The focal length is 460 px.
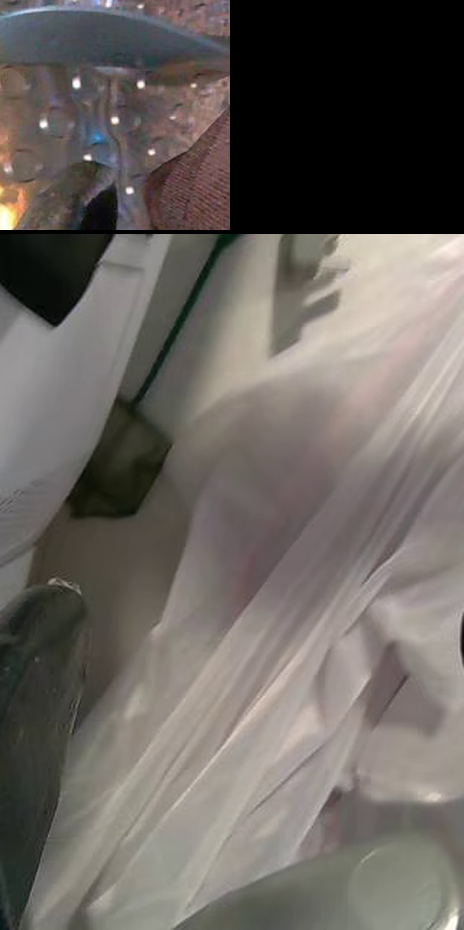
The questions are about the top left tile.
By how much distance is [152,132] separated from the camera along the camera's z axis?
0.396m

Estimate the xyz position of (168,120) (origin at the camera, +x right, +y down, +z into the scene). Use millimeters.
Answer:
(48, 5, 404)

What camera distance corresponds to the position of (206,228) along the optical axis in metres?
0.072

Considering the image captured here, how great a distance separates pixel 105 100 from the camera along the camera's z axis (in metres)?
0.358

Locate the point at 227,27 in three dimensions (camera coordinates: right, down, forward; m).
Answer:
(0.107, -0.082, 0.434)

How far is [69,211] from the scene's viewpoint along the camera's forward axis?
0.072m

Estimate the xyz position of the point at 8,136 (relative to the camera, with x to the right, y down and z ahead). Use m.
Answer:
(-0.065, 0.014, 0.299)

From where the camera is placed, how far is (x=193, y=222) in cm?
7.6

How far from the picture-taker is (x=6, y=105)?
294 millimetres

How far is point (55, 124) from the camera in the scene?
0.321 m

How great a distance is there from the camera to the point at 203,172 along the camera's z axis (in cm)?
7.7

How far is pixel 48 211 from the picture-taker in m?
0.072
